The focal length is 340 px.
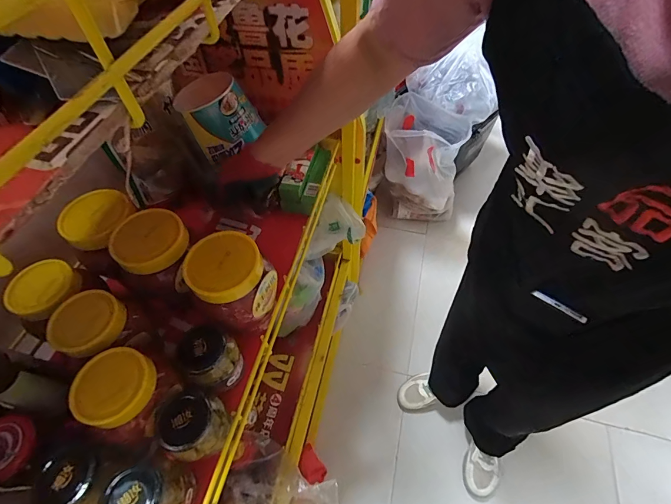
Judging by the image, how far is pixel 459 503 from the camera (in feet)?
2.983

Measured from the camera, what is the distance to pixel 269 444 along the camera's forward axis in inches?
27.47

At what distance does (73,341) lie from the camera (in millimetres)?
389

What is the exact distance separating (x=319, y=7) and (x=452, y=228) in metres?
1.118

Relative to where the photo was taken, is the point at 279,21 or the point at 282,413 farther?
the point at 282,413

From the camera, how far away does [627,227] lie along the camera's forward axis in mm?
254

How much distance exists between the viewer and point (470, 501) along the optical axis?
2.979 feet

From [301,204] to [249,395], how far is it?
349 millimetres

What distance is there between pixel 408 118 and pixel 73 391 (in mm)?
1203

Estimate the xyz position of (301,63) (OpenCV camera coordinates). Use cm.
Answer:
(-6.0, -33.4, 60.6)

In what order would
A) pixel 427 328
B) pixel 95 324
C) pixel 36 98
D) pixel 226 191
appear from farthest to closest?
pixel 427 328, pixel 226 191, pixel 95 324, pixel 36 98

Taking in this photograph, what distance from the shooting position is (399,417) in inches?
43.03

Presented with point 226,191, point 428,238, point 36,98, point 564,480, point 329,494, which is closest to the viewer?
point 36,98

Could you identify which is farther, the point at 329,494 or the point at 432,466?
the point at 432,466

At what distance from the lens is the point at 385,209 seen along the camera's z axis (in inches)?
57.27

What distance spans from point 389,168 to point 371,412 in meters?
0.887

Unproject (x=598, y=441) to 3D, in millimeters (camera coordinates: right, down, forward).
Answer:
(723, 520, 936)

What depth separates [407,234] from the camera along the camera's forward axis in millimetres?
1486

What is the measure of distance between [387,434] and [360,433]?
83 millimetres

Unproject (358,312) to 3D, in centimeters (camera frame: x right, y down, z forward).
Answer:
(9.2, 24.4, 138.1)

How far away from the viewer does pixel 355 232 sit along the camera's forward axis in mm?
779
